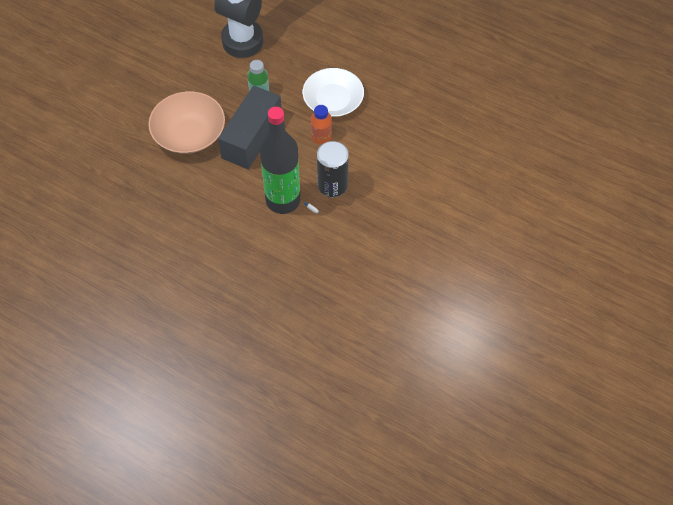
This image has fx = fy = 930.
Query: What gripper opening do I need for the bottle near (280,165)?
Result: about 0.07 meters
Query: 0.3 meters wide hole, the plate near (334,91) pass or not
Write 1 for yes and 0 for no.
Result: 1
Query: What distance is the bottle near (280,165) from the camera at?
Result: about 1.84 meters
